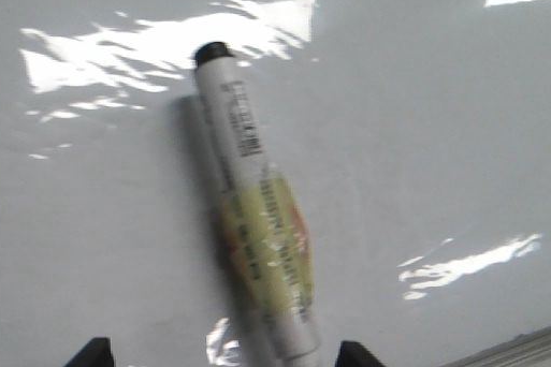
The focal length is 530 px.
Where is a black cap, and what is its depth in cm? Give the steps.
Location: (214, 49)
Edges: (195, 58), (226, 48)
Apparent size = sqrt((226 - 195)**2 + (58 - 48)**2) = 33 px
Actual size ~ 1.1 cm
Distance = focal length * actual size / apparent size = 530 * 1.1 / 33 = 17.7 cm
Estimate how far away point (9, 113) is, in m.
0.18
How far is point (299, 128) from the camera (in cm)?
20.6
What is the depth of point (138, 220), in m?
0.18
